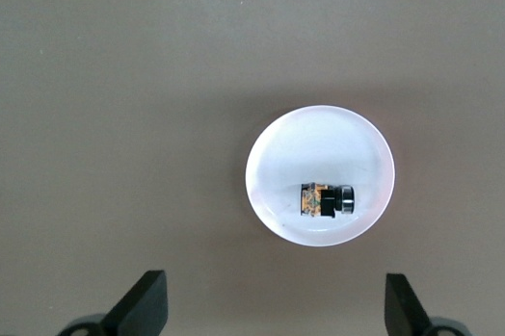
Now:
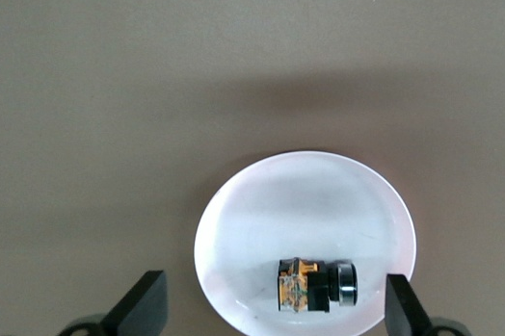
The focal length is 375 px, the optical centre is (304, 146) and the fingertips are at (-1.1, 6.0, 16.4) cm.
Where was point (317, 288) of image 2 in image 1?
[327, 199]
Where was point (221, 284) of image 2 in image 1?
[261, 199]
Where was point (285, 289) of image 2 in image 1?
[306, 200]
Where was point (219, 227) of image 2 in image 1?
[261, 159]
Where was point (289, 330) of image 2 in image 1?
[307, 234]
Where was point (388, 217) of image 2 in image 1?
[377, 156]
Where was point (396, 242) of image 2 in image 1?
[382, 173]
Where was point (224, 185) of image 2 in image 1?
[266, 128]
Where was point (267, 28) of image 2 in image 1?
[299, 24]
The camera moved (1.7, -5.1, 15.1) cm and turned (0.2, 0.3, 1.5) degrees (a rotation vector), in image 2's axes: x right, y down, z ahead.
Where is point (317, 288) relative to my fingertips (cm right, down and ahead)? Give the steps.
Same point in image 1: (327, 199)
Lens distortion: small
With the camera's turn undone = (327, 199) rotated by (-0.2, -0.3, -1.5) degrees = (326, 200)
Disparity in y = 200 - 288 = -88 px
Pixels from centre = 200 - 146 = 54 px
Depth = (focal length * move down - pixels from centre * move ahead) / disparity = (375 * (-5.1) - 54 * 15.1) / (-88) = (-1912.5 - 815.4) / (-88) = -2727.9 / (-88) = 31.0 cm
Right of the camera = (x - centre x) * depth / focal length = (317 - 304) * 31.0 / 375 = 1.1 cm
Down from the camera = (y - centre y) * depth / focal length = (288 - 146) * 31.0 / 375 = 11.7 cm
From the fingertips = (right, down, depth) - fingertips = (1.1, 11.7, 31.0) - (-1.1, 6.0, 16.4) = (2.2, 5.7, 14.6) cm
If I closed now, would that point be between the fingertips? no
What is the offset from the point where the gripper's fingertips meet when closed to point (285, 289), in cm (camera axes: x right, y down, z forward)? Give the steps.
Same point in image 1: (306, 200)
Lens distortion: small
With the camera's turn undone = (306, 200) rotated by (-0.2, -0.3, -1.5) degrees = (305, 201)
Disparity in y = 201 - 289 = -88 px
Pixels from centre = 201 - 146 = 55 px
Depth = (focal length * move down - pixels from centre * move ahead) / disparity = (375 * (-5.1) - 55 * 15.1) / (-88) = (-1912.5 - 830.5) / (-88) = -2743 / (-88) = 31.2 cm
Right of the camera = (x - centre x) * depth / focal length = (285 - 304) * 31.2 / 375 = -1.6 cm
Down from the camera = (y - centre y) * depth / focal length = (289 - 146) * 31.2 / 375 = 11.9 cm
From the fingertips = (right, down, depth) - fingertips = (-1.6, 11.9, 31.2) - (-1.1, 6.0, 16.4) = (-0.5, 5.9, 14.8) cm
If I closed now, would that point be between the fingertips? no
